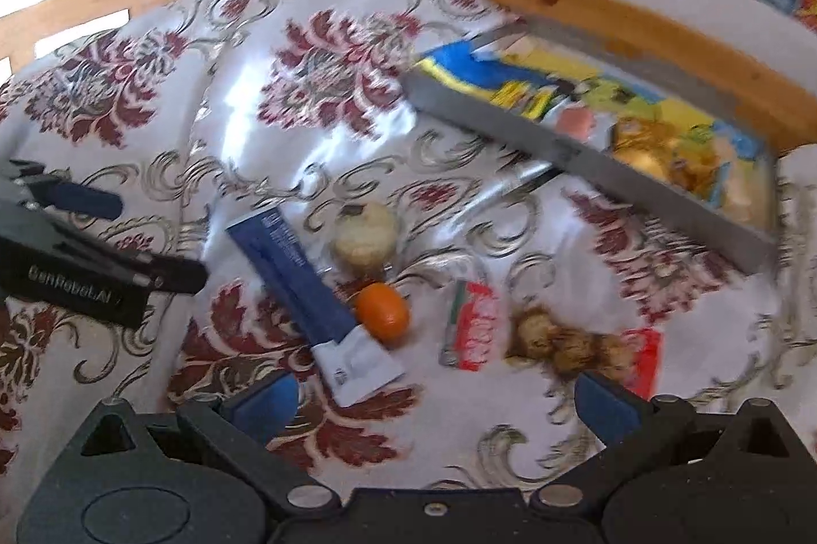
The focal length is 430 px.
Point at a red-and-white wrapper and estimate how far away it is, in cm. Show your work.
Pixel: (473, 326)
Endpoints: (463, 369), (482, 282)
Apparent size = sqrt((482 - 463)**2 + (369 - 282)**2) = 89 px
Real size ~ 6.0 cm
Depth = focal length * real size / apparent size = 430 * 6.0 / 89 = 29.0 cm
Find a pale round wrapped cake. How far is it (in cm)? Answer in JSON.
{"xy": [366, 236], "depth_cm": 28.6}
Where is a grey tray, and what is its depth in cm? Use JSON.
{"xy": [575, 151], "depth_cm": 30.8}
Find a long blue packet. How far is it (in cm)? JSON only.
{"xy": [299, 276], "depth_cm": 27.4}
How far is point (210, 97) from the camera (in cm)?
30.9
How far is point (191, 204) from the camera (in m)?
0.262
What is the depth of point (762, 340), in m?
0.230
